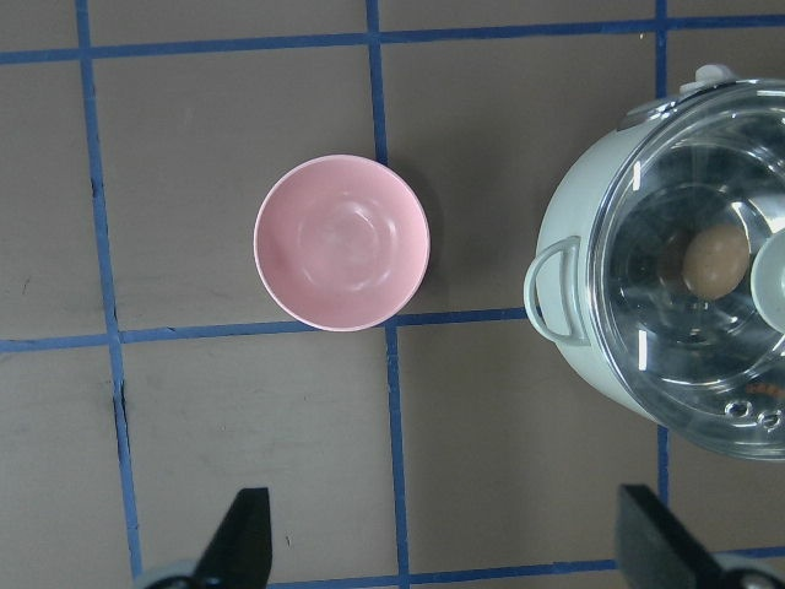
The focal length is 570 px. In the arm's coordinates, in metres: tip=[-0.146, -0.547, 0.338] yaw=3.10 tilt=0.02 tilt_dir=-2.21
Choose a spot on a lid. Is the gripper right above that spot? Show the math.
Lid: at (691, 221)
Where the gripper would land: (405, 329)
Error right in the picture ≈ 0.223 m
Error up in the picture ≈ 0.089 m
Picture right, in the arm's axes = (cos(yaw), sin(yaw)) = (cos(3.10), sin(3.10)) = (-0.999, 0.042)
Picture up, in the arm's axes = (-sin(yaw), cos(yaw)) = (-0.042, -0.999)
Move = error right × picture right + error up × picture up = 0.223 × (-0.999, 0.042) + 0.089 × (-0.042, -0.999) = (-0.227, -0.080) m
Target = tip + move = (-0.146, -0.547) + (-0.227, -0.080) = (-0.373, -0.627) m
Length of the move = √((-0.227)² + (-0.080)²) = 0.241 m
Lined up (within 0.02 m)? 0.241 ≥ 0.02, so no
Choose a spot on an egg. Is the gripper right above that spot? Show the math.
Egg: at (715, 264)
Where the gripper would land: (405, 329)
Error right in the picture ≈ 0.231 m
Error up in the picture ≈ 0.057 m
Picture right, in the arm's axes = (cos(yaw), sin(yaw)) = (cos(3.10), sin(3.10)) = (-0.999, 0.042)
Picture up, in the arm's axes = (-sin(yaw), cos(yaw)) = (-0.042, -0.999)
Move = error right × picture right + error up × picture up = 0.231 × (-0.999, 0.042) + 0.057 × (-0.042, -0.999) = (-0.233, -0.047) m
Target = tip + move = (-0.146, -0.547) + (-0.233, -0.047) = (-0.379, -0.594) m
Length of the move = √((-0.233)² + (-0.047)²) = 0.238 m
Lined up (within 0.02 m)? 0.238 ≥ 0.02, so no
